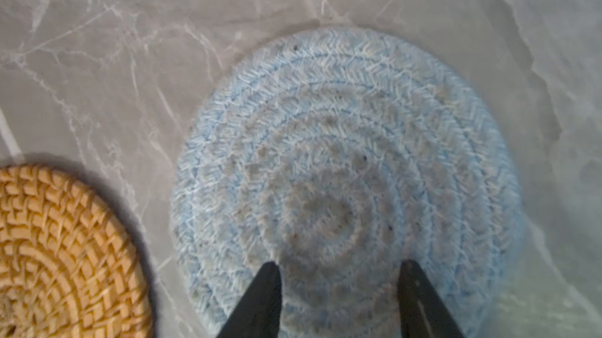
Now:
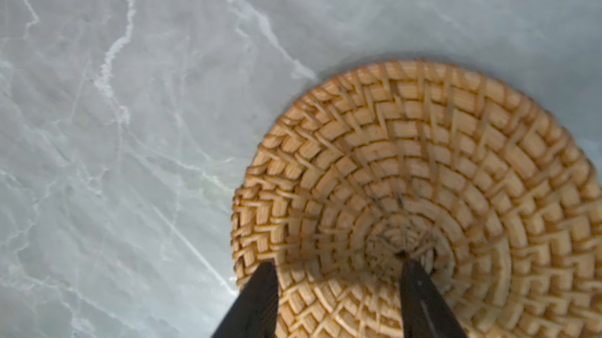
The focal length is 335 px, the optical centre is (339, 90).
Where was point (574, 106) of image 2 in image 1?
out of view
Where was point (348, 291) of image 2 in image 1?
out of view
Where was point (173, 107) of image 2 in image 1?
hidden
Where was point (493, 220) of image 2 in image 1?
out of view
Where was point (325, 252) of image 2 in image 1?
out of view
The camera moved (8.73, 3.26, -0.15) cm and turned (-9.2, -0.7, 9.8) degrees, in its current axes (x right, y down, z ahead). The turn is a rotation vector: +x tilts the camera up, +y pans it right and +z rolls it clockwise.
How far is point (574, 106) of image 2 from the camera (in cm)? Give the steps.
Match in image 1: out of view, so can't triangulate
Depth ≈ 8.9 cm
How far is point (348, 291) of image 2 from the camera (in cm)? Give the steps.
Match in image 1: out of view, so can't triangulate
Depth ≈ 10.3 cm
